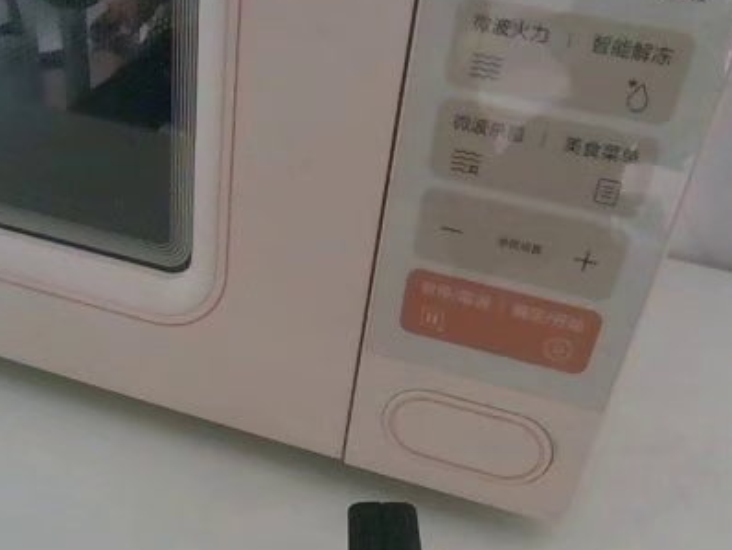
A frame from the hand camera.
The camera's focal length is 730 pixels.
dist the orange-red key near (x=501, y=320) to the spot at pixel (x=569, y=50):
82 mm
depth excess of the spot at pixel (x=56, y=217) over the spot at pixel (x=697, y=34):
88 mm
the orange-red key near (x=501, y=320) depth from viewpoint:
225 mm
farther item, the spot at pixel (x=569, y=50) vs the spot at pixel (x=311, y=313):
The spot at pixel (x=311, y=313)
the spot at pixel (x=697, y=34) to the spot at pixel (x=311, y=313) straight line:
139 mm
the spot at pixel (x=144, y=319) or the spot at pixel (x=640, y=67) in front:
The spot at pixel (x=640, y=67)
